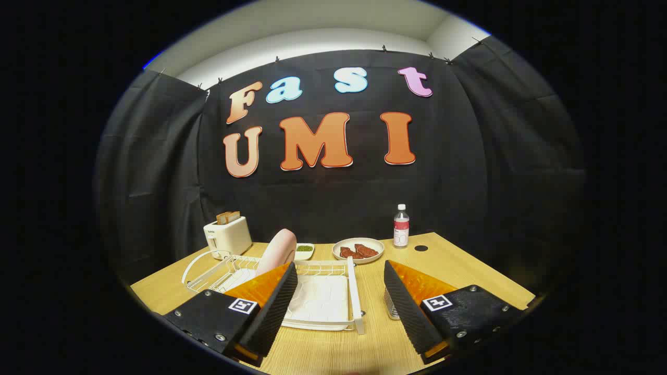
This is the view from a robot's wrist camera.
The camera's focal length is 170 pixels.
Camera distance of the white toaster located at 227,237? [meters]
Approx. 0.505 meters
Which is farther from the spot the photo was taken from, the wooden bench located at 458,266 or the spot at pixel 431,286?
The wooden bench located at 458,266
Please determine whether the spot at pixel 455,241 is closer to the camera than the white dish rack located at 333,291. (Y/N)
N
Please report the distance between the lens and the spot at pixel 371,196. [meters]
Approx. 0.755 meters
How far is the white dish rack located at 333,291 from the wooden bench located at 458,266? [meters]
Approx. 0.384 meters
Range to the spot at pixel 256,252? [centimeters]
Approx. 61.3 centimeters
